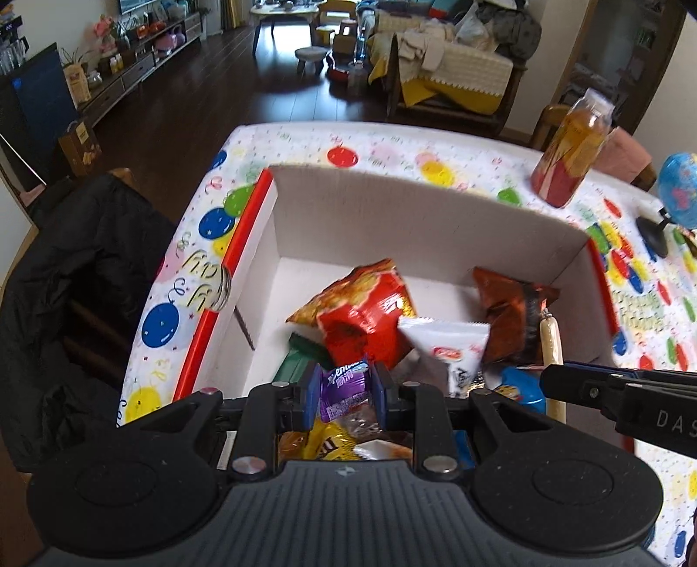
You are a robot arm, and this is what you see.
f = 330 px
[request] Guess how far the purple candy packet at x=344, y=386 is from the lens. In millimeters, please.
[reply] About 142 millimeters
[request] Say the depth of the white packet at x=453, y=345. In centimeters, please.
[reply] About 19.9 centimeters
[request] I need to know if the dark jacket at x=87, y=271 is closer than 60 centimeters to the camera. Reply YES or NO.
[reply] YES
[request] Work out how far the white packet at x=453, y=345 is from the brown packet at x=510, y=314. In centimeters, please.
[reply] About 7.8 centimeters
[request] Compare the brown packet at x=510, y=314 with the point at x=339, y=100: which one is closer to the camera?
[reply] The brown packet at x=510, y=314
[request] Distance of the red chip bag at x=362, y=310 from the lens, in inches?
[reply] About 8.5 inches
